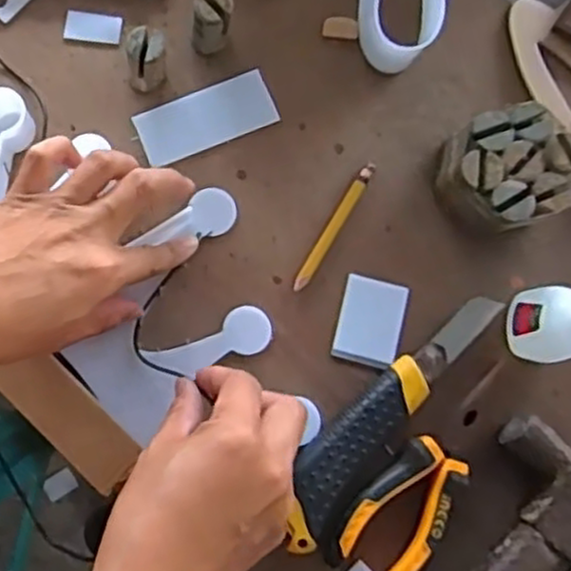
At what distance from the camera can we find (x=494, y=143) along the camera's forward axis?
0.465m

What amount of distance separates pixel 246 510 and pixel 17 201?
204 millimetres

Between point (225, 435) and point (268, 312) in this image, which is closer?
point (225, 435)

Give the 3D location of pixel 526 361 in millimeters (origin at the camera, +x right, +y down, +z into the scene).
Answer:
(145, 46, 496)

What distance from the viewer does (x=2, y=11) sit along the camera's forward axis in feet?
1.543

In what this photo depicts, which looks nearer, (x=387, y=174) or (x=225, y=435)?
(x=225, y=435)

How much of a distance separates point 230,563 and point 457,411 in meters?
0.185

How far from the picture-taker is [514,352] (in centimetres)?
49.7

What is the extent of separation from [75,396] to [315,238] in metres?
0.185

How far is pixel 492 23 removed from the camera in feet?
1.728

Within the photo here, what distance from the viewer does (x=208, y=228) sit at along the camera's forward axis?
477 mm

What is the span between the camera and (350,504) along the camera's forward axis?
46.7 centimetres

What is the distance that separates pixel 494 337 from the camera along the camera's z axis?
497 mm

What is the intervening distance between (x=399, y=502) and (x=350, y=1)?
0.329 m

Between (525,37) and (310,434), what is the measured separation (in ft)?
0.994

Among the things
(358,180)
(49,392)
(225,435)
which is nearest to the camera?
(225,435)

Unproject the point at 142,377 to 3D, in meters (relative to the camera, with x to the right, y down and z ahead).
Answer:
(-0.091, 0.058, 0.458)

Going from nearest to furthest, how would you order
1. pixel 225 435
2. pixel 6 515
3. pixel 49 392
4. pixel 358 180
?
pixel 225 435
pixel 49 392
pixel 358 180
pixel 6 515

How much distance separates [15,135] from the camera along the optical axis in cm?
43.9

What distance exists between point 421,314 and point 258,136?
156mm

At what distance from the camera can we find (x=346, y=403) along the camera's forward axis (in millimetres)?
483

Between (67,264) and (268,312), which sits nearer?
(67,264)

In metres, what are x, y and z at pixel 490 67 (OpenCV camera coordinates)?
(0.135, -0.149, 0.523)
